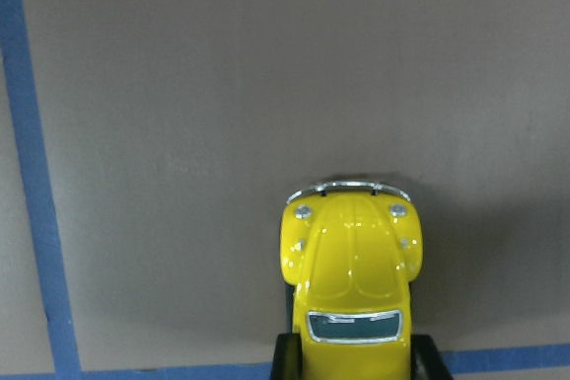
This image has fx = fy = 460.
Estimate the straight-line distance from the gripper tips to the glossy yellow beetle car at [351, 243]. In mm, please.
47
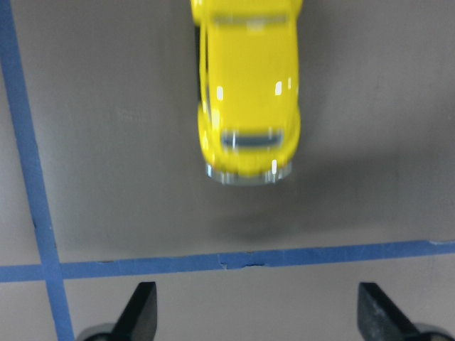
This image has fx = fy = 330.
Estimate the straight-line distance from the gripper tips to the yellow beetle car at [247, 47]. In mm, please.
110
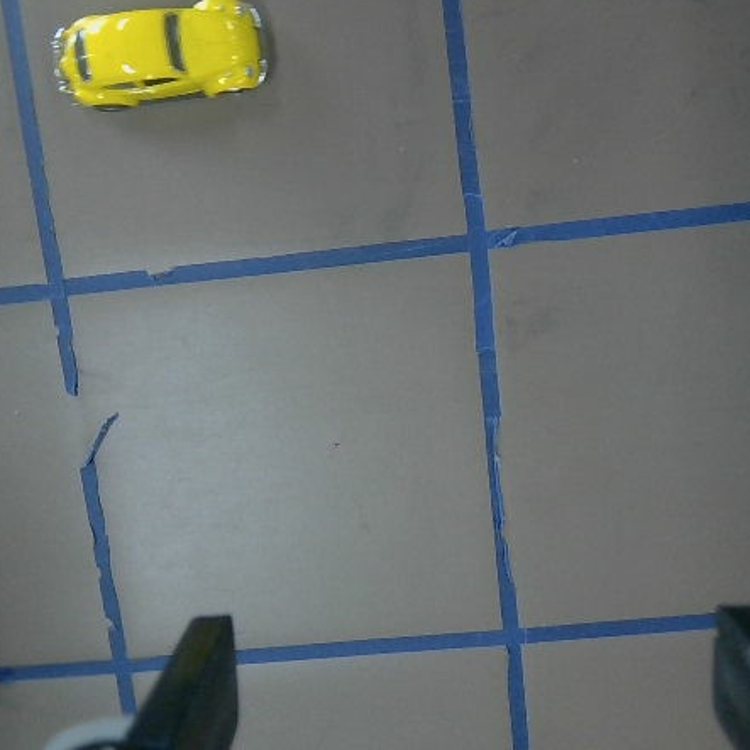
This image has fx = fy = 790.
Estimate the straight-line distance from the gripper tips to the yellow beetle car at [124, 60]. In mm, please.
358
